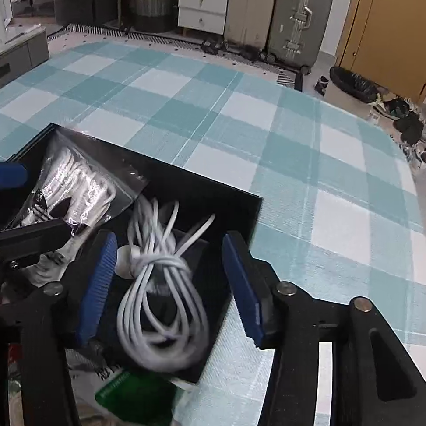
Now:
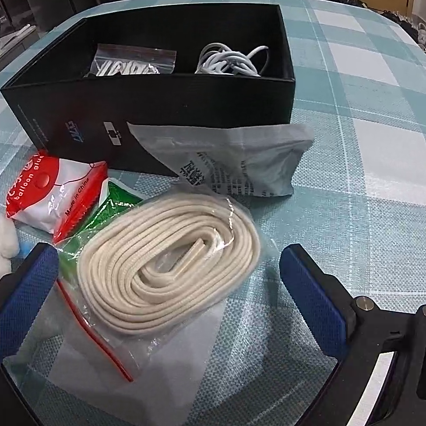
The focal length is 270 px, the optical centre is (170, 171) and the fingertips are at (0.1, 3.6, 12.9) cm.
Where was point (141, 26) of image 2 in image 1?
[112, 149]
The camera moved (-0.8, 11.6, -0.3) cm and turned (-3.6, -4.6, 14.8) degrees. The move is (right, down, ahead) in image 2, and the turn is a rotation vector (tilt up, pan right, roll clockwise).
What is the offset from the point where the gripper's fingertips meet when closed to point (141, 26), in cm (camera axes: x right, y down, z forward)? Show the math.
Match in image 1: (112, 149)
Lens distortion: too large to triangulate
Depth ≈ 21.0 cm
Right of the camera ≈ -2.5 cm
Down from the camera ≈ -12.7 cm
Offset = (right, down, depth) - fingertips = (-2.5, -12.7, 21.0) - (0.1, 3.6, 12.9) = (-2.6, -16.3, 8.1) cm
Would the fingertips close on that exact spot? no
